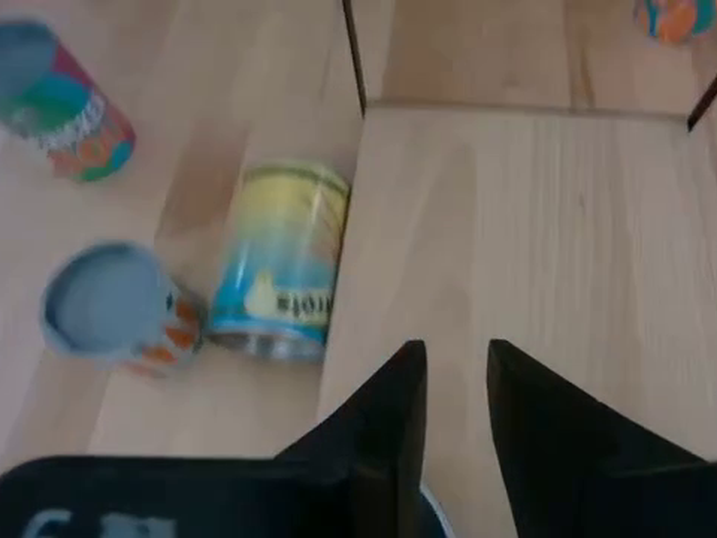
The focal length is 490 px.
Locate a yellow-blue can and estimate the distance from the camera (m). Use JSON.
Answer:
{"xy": [287, 260], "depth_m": 0.251}

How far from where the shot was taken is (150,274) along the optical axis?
27.2 centimetres

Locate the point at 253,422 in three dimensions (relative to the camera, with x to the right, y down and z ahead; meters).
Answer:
(-0.060, 0.088, 0.284)

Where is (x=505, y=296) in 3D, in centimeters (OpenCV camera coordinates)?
(7.6, 1.4, 24.5)

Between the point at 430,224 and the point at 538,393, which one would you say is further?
the point at 430,224

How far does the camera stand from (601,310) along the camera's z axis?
235mm

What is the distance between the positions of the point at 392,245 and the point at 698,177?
0.181 m

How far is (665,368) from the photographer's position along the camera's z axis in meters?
0.218

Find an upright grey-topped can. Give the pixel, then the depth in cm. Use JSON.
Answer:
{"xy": [114, 305], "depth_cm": 27.0}

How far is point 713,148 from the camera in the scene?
0.315 m

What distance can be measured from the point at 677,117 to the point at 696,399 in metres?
0.220

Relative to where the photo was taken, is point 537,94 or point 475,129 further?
point 537,94

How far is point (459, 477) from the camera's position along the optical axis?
21.4 cm

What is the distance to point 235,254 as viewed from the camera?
0.858 ft

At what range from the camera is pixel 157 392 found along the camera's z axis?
0.984 feet

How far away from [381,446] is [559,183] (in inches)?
9.69

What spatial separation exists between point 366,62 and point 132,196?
0.204 metres

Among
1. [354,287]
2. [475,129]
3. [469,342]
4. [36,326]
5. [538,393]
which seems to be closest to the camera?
[538,393]

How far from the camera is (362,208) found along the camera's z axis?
27.8 cm
